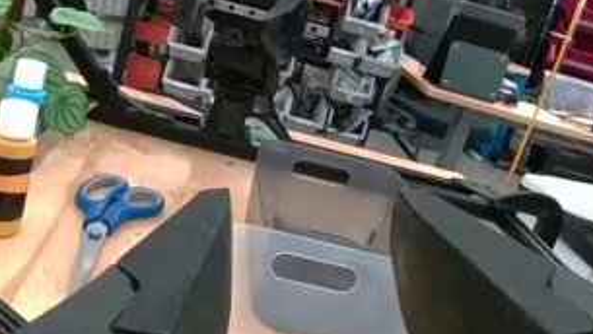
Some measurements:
Taking depth into account, what's the distance between the surface at 356,26 and the surface at 541,22?
Approximately 3.45 metres.
Of the surface at 578,214 and the surface at 553,109, which lies nearer to the camera?
That's the surface at 578,214.
Estimate the camera's range to the surface at 541,22.
Looks like 5.20 metres.
What's the distance between the surface at 59,154 and the surface at 376,233?
I'd say 0.32 metres.
